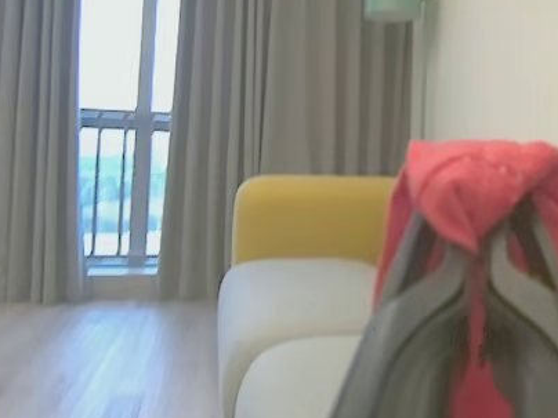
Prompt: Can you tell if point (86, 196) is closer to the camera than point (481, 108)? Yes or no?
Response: no

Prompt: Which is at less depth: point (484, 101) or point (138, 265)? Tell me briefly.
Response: Going with point (484, 101).

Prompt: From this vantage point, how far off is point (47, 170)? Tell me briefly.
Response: 3.66 metres or so.

